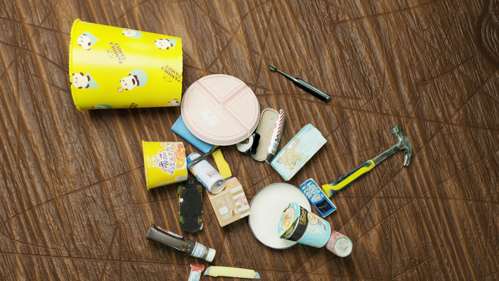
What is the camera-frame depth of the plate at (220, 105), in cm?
102.2
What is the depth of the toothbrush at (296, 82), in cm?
110.0
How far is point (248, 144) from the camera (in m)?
1.03
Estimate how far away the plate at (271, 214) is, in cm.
106.1
